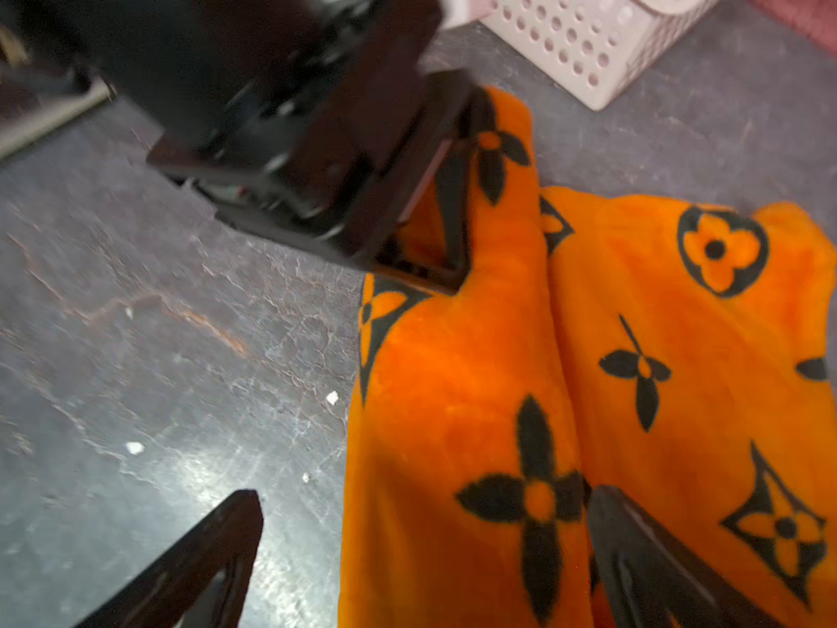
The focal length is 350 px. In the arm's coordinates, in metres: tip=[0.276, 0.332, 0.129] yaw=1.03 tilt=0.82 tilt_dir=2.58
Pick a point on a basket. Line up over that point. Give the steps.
Basket: pixel (592, 42)
Going straight down, the gripper lands at: (421, 500)
Gap right in the picture ~ 0.120 m
Gap up in the picture ~ 0.267 m
Picture right, in the arm's axes = (cos(yaw), sin(yaw)) = (cos(1.03), sin(1.03)) = (0.515, 0.857)
Picture up, in the arm's axes = (-sin(yaw), cos(yaw)) = (-0.857, 0.515)
Move = gap right * picture right + gap up * picture up = 0.120 * (0.515, 0.857) + 0.267 * (-0.857, 0.515) = (-0.167, 0.240) m
Target = tip + move = (0.276, 0.332) + (-0.167, 0.240) = (0.109, 0.572) m
Distance to move = sqrt((-0.167)**2 + 0.240**2) = 0.292 m
Lined up before the move (within 0.02 m)? 0.292 >= 0.02, so no
